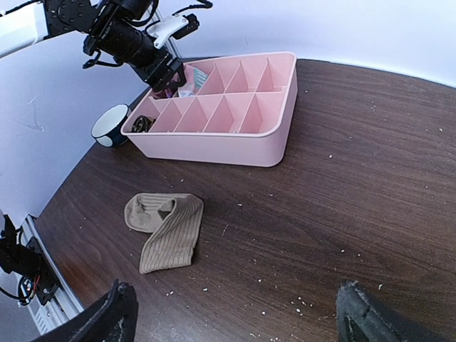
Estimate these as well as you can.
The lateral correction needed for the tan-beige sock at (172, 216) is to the left.
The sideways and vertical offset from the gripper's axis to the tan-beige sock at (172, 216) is 81 mm left and 95 mm down.
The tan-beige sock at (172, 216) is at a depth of 311 mm.
